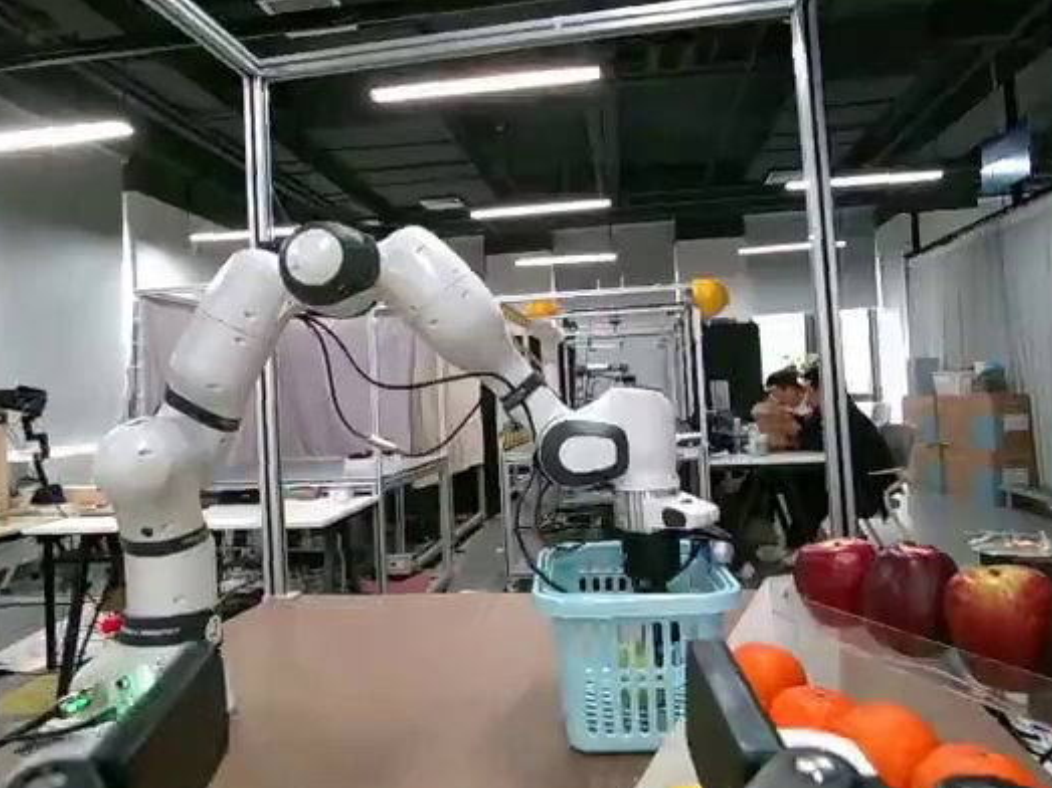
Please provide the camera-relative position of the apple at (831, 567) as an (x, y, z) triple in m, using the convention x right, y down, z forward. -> (0.279, 0.168, 0.663)
